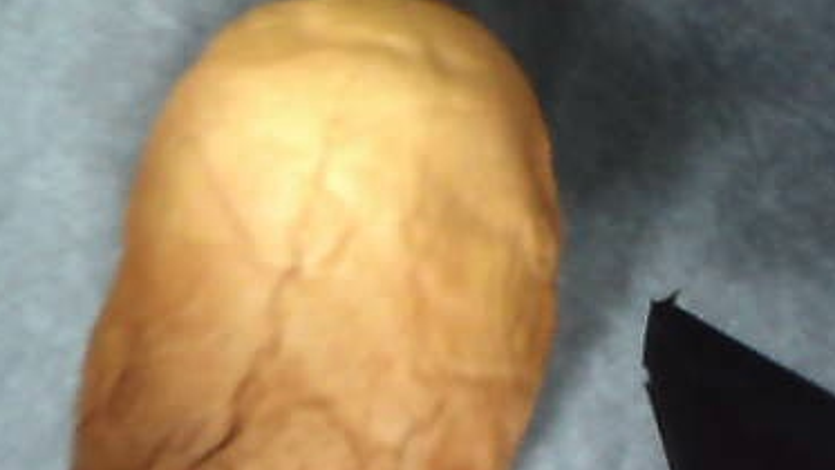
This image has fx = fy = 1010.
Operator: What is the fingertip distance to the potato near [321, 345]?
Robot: About 0.7 in from the potato near [321, 345].
